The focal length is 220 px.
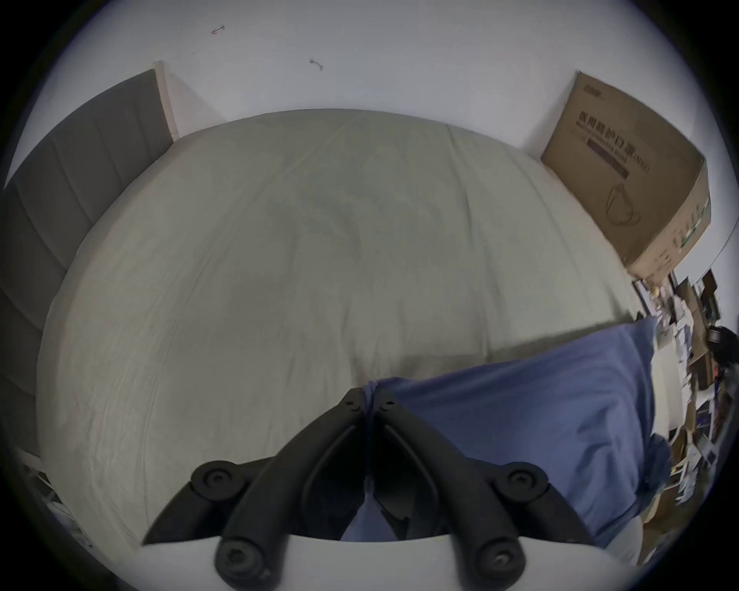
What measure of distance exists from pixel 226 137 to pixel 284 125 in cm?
16.4

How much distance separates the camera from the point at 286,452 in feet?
0.18

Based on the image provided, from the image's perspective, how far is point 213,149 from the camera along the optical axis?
356 millimetres

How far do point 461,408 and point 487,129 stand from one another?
3.027 ft

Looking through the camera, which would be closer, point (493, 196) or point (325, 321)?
point (325, 321)

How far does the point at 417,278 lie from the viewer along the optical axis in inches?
7.77

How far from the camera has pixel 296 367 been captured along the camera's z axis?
0.481 ft

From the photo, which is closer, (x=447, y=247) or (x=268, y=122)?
(x=447, y=247)

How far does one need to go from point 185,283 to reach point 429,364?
241 millimetres

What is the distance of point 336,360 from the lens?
153 millimetres

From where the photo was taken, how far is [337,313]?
0.17 m

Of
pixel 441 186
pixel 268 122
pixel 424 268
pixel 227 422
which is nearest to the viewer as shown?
pixel 227 422

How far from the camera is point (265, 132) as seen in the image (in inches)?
15.66

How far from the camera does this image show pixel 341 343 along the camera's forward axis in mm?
159

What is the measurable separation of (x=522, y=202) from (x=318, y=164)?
0.37 m

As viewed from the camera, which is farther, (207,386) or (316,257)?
(316,257)

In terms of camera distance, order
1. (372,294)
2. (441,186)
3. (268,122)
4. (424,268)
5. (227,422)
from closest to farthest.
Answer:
1. (227,422)
2. (372,294)
3. (424,268)
4. (441,186)
5. (268,122)

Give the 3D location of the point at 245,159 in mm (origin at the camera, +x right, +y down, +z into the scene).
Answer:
(-230, -255, 311)

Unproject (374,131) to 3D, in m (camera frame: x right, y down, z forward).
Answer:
(0.011, -0.386, 0.416)

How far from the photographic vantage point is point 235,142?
1.208 feet

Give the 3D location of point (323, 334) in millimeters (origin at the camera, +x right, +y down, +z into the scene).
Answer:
(-35, 29, 162)

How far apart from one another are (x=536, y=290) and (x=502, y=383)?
0.14 metres
